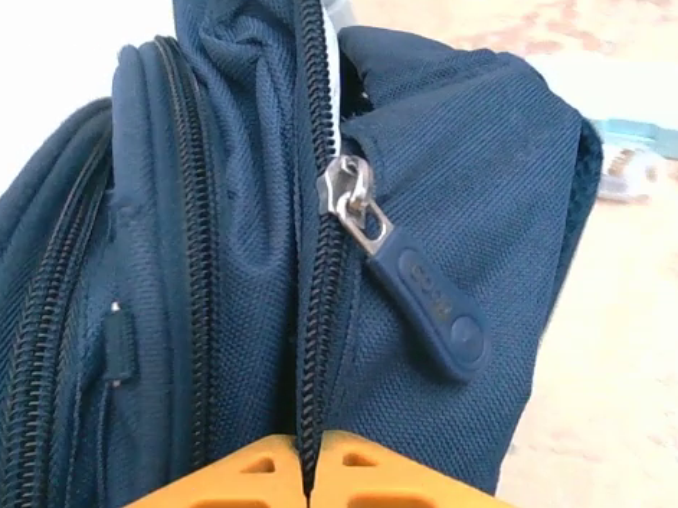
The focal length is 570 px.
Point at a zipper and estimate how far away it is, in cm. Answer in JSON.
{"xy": [196, 167], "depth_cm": 10.3}
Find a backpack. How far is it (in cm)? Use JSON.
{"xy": [282, 236], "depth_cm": 9.8}
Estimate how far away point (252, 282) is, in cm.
9.7
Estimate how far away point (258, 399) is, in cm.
9.7
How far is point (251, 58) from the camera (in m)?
0.109
